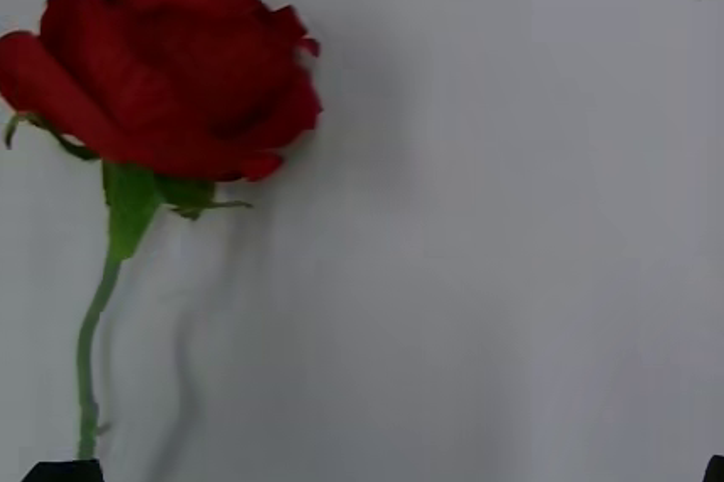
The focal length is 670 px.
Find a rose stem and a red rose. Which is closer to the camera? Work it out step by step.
Rose stem: at (88, 410), depth ≈ 24.3 cm
Red rose: at (156, 58), depth ≈ 16.7 cm
Depths: 16.7 < 24.3
Closer to the camera: red rose
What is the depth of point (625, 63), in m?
0.203
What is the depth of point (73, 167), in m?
0.245
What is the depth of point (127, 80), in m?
0.165
